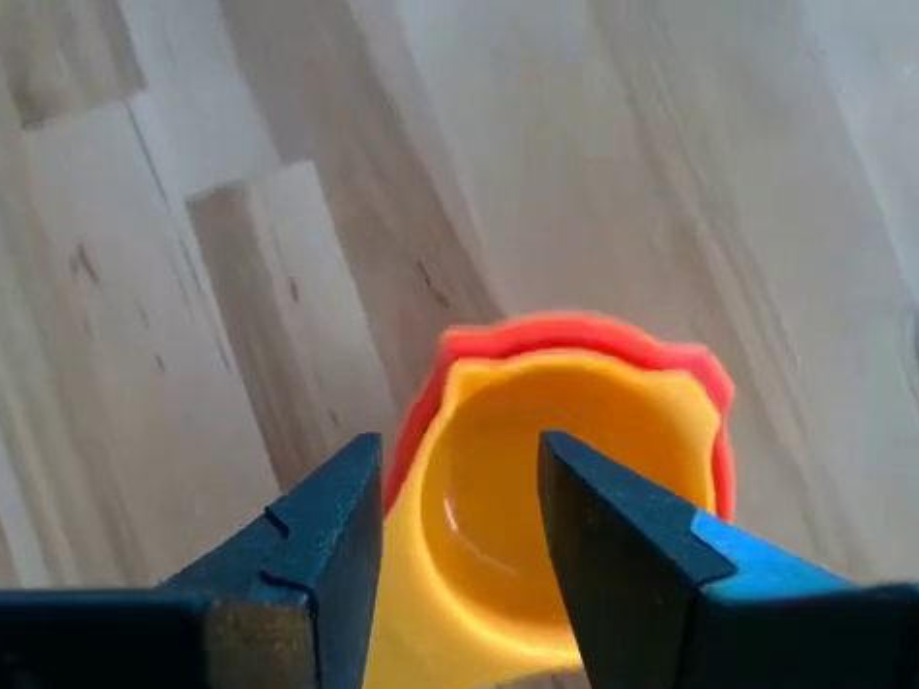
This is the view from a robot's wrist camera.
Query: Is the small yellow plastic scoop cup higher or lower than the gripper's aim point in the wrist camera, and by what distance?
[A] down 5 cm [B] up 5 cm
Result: A
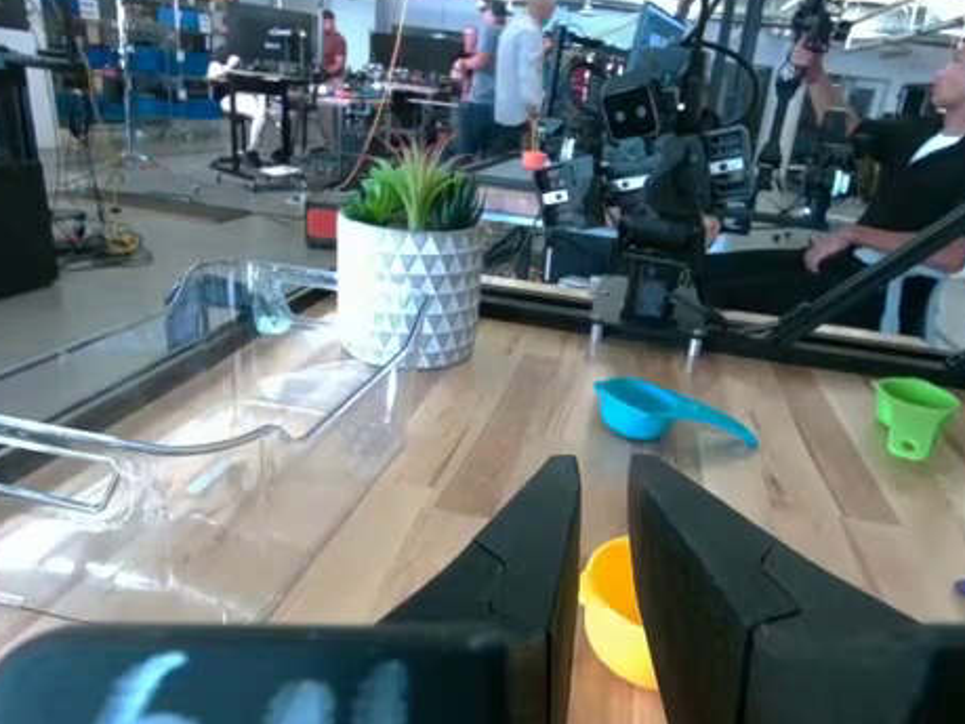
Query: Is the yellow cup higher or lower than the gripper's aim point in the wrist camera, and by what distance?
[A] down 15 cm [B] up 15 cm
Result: A
